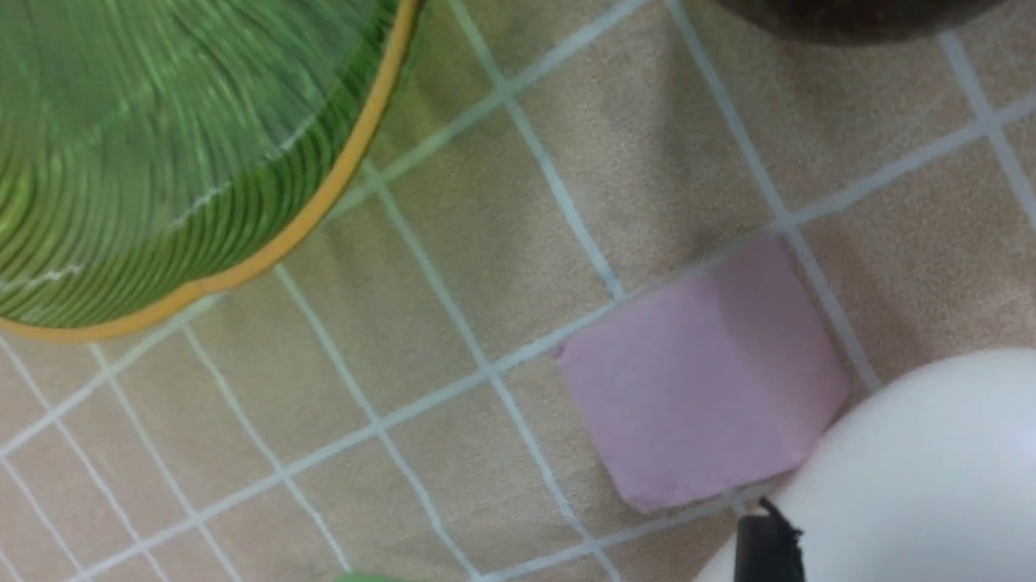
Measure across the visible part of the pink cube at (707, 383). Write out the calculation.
Real size ≈ 4.9 cm
Edge pixels: (592, 443), (826, 323)
Size in the image = √((826 − 592)² + (443 − 323)²) = 263 px
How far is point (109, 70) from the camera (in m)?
0.225
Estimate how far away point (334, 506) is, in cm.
25.6
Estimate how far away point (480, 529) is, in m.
0.232
